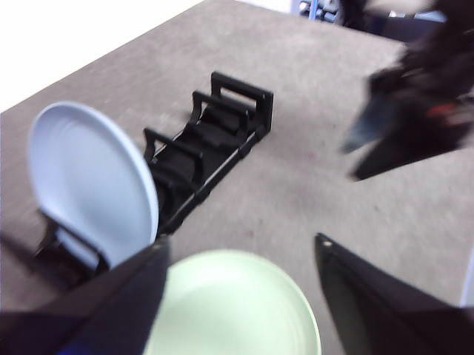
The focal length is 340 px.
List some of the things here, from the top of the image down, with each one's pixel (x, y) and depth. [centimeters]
- black dish rack: [223, 126], 56.5 cm
- light green plate: [223, 302], 38.4 cm

